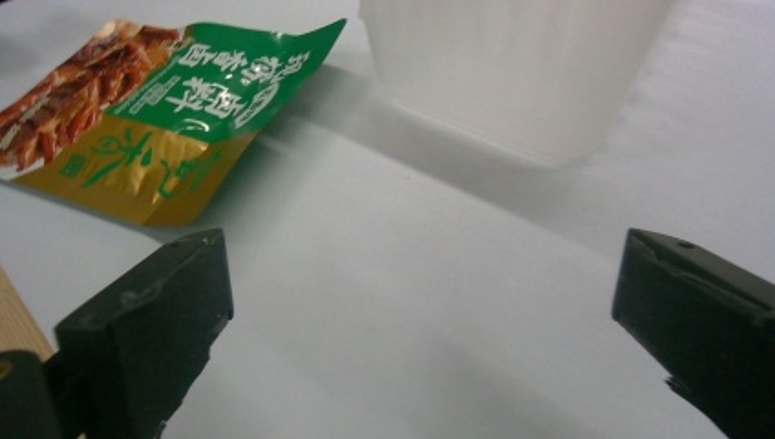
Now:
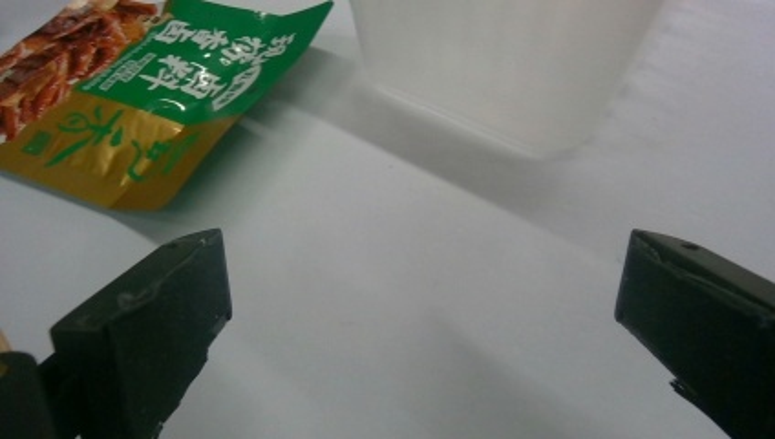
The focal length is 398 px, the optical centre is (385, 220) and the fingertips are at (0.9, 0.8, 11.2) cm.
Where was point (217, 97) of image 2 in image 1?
[238, 116]
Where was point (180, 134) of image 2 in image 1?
[205, 152]
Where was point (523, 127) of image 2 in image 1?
[536, 136]
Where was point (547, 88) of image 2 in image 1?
[559, 99]
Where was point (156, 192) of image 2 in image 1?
[185, 209]
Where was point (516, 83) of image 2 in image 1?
[528, 94]
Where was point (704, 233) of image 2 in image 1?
[718, 235]
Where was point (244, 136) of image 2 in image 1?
[265, 153]
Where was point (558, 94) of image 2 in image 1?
[570, 104]
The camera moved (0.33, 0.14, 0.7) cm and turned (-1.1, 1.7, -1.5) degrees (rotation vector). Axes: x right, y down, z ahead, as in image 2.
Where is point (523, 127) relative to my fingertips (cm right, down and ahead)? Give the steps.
Match in image 1: (536, 136)
Lens distortion: small
Corrected for the turn = (536, 136) rotated by (1.1, -1.7, 1.5) degrees = (525, 133)
Shift in y = 133 - 127 = 6 px, too small to triangulate
Depth by eye ≈ 18.3 cm
Right of the camera = (x - centre x) × depth / focal length = (523 - 385) × 18.3 / 398 = 6.3 cm
Down from the camera = (y - centre y) × depth / focal length = (127 - 220) × 18.3 / 398 = -4.3 cm
From the fingertips = (right, down, depth) - fingertips = (6.3, -4.3, 18.3) - (0.9, 0.8, 11.2) = (5.4, -5.1, 7.1) cm
Between the fingers? no
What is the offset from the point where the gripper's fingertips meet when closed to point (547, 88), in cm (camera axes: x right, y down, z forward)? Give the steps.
Match in image 1: (559, 99)
Lens distortion: small
Corrected for the turn = (559, 99) rotated by (1.1, -1.7, 1.5) degrees = (549, 97)
Shift in y = 97 - 88 = 9 px, too small to triangulate
Depth by eye ≈ 16.2 cm
Right of the camera = (x - centre x) × depth / focal length = (547 - 385) × 16.2 / 398 = 6.6 cm
Down from the camera = (y - centre y) × depth / focal length = (88 - 220) × 16.2 / 398 = -5.4 cm
From the fingertips = (right, down, depth) - fingertips = (6.6, -5.4, 16.2) - (0.9, 0.8, 11.2) = (5.7, -6.2, 5.0) cm
Between the fingers? no
